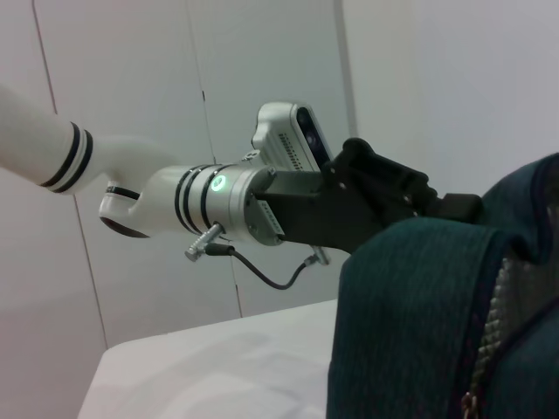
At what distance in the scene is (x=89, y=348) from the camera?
1.107m

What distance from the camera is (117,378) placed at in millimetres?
522

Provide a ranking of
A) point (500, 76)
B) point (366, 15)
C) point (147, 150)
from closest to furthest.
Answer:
point (147, 150) < point (500, 76) < point (366, 15)

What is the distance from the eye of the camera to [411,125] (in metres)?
0.888

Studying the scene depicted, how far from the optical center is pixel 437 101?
2.628 feet

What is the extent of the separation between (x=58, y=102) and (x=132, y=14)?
0.737 feet

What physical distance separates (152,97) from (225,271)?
1.275ft

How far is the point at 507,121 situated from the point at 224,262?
2.161 feet

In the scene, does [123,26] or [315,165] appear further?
[123,26]

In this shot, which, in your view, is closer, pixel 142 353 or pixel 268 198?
pixel 268 198

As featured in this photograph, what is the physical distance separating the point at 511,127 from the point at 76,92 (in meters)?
0.799

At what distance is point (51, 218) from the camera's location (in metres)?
1.063

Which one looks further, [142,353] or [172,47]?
[172,47]

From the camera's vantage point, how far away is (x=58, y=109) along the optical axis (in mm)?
1041

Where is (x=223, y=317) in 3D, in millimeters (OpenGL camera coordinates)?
(-134, -229, -1143)

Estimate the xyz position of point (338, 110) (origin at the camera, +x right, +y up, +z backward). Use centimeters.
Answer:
(11.3, 21.5, -112.6)

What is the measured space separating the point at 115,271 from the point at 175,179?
29.58 inches

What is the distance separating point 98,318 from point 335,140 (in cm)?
62.2

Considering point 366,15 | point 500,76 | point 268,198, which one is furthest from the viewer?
point 366,15

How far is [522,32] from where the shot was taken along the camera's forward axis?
23.65 inches

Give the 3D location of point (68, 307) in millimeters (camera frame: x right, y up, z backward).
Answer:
(-443, -197, -1090)

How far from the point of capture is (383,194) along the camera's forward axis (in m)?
0.297

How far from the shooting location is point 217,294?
113.3 centimetres
